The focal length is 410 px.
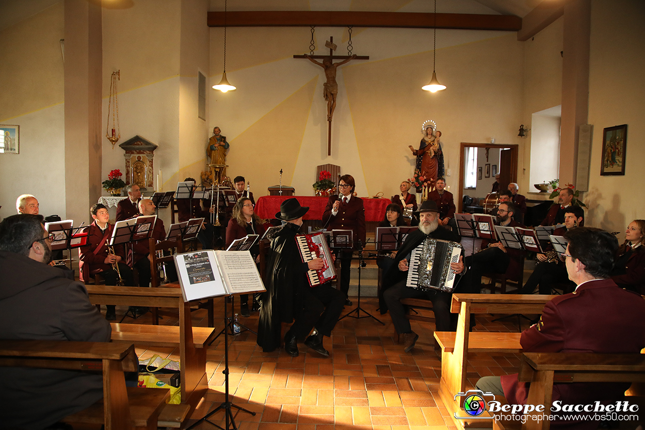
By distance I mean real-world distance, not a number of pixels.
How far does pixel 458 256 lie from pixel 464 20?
894 cm

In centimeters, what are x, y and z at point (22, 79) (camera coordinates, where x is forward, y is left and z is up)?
(891, 648, 292)

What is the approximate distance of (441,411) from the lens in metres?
3.00

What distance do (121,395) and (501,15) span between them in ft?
39.3

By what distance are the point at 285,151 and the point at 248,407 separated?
876cm

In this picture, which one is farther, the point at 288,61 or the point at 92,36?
the point at 288,61

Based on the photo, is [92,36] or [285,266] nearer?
[285,266]

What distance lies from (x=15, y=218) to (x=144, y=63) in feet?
27.2

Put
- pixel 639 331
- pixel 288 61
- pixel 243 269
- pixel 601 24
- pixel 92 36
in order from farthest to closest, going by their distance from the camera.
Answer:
pixel 288 61
pixel 92 36
pixel 601 24
pixel 243 269
pixel 639 331

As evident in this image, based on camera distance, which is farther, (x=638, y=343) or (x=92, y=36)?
(x=92, y=36)

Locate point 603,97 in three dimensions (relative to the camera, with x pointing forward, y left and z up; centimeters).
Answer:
(729, -498, 208)

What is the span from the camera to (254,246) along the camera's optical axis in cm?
536

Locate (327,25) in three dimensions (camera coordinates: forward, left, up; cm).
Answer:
(1088, -13, 500)

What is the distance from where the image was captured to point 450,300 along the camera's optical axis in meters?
4.14

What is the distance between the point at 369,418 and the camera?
9.48 ft

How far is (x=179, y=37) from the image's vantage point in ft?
29.9

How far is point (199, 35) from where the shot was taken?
10.3 metres

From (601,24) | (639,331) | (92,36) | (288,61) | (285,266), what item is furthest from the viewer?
(288,61)

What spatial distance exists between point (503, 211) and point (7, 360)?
5713mm

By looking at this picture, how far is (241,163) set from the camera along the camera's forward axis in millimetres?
11164

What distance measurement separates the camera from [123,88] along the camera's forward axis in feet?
30.2

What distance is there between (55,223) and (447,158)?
9.30 m

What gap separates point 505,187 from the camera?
37.2ft
